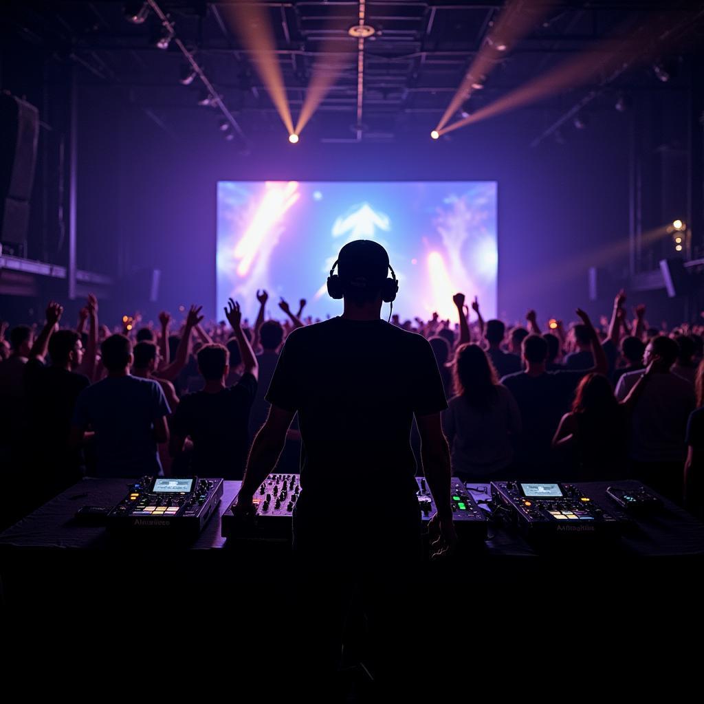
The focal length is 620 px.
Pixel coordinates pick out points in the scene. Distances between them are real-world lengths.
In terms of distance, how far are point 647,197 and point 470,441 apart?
45.2 feet

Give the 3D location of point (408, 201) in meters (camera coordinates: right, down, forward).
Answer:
(1.49, -3.98, 16.44)

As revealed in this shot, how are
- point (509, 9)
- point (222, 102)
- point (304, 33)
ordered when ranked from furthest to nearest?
1. point (222, 102)
2. point (304, 33)
3. point (509, 9)

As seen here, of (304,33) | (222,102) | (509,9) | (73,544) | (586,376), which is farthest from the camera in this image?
(222,102)

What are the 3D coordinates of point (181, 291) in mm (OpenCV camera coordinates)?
(-4781, -1710, 17422)

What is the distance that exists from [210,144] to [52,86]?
550 centimetres

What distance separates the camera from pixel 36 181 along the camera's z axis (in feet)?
38.4

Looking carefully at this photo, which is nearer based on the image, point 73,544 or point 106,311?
point 73,544

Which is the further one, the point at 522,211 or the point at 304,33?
the point at 522,211

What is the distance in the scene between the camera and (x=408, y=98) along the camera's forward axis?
14.9 metres

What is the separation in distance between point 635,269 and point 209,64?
10672 millimetres

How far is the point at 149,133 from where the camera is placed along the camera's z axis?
17.1 metres

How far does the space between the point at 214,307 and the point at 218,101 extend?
5.76 meters

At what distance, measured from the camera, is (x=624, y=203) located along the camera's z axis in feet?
54.2

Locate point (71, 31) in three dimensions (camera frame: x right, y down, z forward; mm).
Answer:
(-4756, -5420, 10500)

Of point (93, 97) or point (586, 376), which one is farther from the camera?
point (93, 97)

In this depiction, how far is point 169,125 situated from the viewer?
55.4ft

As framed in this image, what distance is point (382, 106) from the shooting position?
1501cm

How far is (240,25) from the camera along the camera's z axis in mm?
10766

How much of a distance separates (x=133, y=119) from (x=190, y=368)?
13334 millimetres

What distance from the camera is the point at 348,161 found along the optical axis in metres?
17.2

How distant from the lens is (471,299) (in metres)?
16.1

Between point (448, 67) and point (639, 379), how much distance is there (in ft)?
36.9
